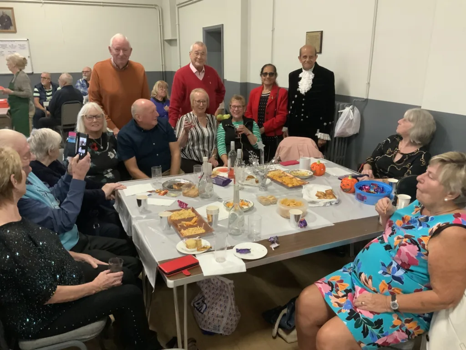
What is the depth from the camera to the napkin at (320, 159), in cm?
286.3
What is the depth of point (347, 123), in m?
3.574
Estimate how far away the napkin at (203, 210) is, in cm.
193.4
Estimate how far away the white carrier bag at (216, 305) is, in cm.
202.3
